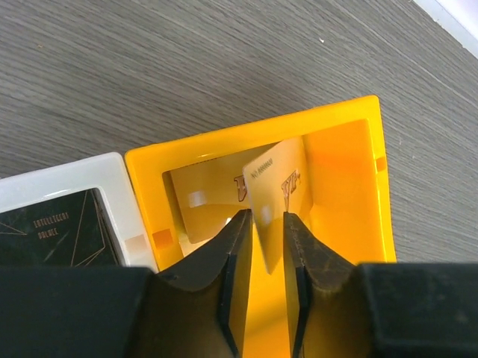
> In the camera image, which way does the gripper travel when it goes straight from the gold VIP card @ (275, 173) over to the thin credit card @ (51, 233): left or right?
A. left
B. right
A
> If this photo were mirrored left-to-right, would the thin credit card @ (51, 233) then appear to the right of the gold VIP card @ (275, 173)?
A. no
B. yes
B
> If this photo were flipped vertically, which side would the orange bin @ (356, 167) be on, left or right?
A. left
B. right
B
